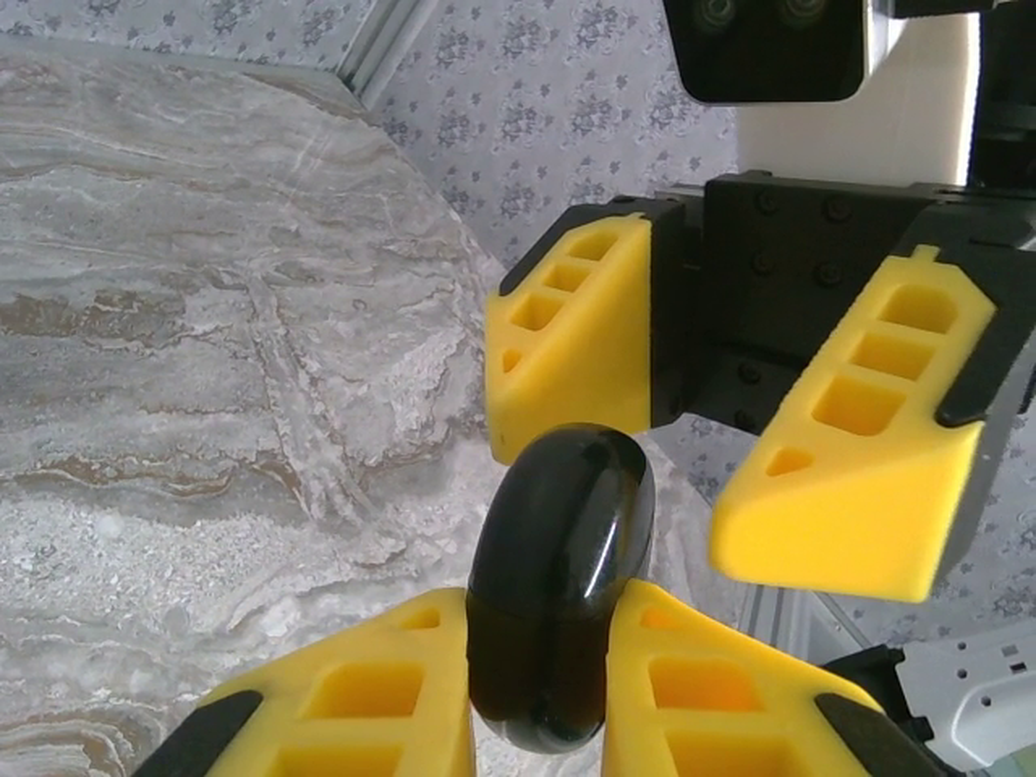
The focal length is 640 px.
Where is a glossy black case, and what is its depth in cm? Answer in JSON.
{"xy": [559, 585], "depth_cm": 7.7}
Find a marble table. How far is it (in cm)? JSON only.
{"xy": [195, 324], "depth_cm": 39.6}
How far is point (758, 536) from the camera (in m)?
0.094
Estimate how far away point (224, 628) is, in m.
0.305
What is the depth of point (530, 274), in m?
0.148
